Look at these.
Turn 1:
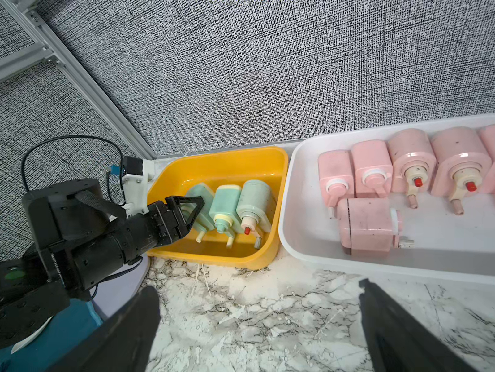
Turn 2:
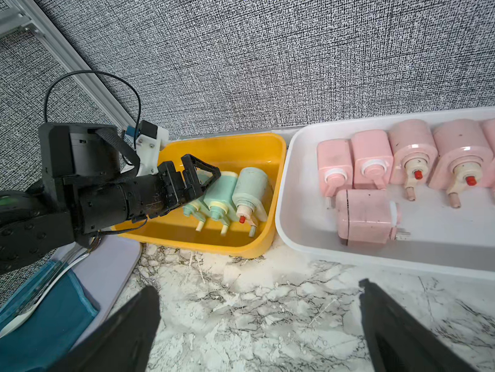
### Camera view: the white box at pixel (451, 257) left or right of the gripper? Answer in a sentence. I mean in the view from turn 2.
With respect to the fingers, the white box at pixel (451, 257) is located on the right.

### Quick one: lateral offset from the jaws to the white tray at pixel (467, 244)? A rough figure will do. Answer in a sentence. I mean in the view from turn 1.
The TCP must translate sideways to align with the white tray at pixel (467, 244), by 0.29 m to the right.

